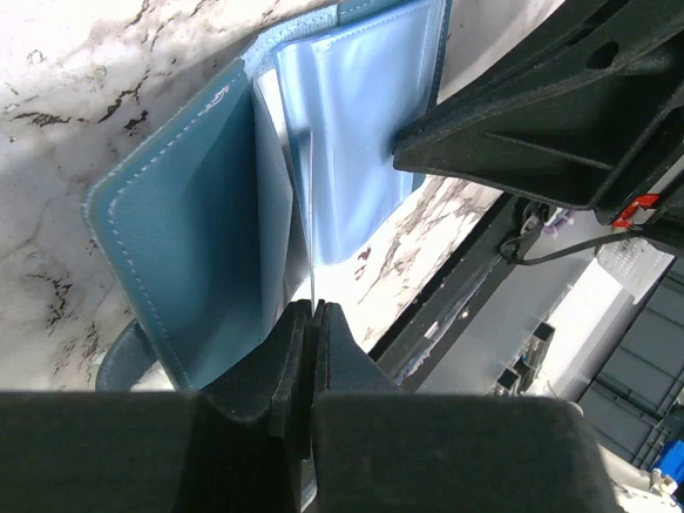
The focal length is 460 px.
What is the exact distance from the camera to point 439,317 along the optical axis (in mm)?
383

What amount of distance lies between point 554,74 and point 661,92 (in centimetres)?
3.2

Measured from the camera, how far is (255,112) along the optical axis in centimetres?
13.1

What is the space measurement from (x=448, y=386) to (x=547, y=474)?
0.539 meters

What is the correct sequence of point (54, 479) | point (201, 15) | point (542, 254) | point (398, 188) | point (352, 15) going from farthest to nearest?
1. point (542, 254)
2. point (398, 188)
3. point (352, 15)
4. point (201, 15)
5. point (54, 479)

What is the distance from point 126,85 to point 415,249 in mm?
203

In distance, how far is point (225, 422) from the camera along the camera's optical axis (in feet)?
0.135

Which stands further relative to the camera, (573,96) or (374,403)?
(573,96)

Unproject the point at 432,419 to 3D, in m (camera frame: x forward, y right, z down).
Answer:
(0.032, 0.006, 0.011)

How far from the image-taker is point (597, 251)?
0.922 m

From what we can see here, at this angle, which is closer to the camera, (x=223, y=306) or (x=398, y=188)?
(x=223, y=306)

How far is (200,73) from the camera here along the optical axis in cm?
12.2

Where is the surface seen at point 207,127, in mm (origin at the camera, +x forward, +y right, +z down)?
(115, -34, -32)

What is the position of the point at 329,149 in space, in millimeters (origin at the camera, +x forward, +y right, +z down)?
(157, -4, -36)

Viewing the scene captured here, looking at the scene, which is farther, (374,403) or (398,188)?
(398,188)

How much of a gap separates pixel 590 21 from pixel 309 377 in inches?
5.64

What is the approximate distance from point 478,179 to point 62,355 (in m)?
0.161

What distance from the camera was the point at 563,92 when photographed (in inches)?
5.82

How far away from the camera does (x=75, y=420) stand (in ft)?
0.104

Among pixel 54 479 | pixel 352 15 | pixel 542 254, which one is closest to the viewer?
pixel 54 479

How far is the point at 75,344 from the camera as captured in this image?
0.136 m

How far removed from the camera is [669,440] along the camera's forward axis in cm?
202.4

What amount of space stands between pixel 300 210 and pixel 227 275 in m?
0.037
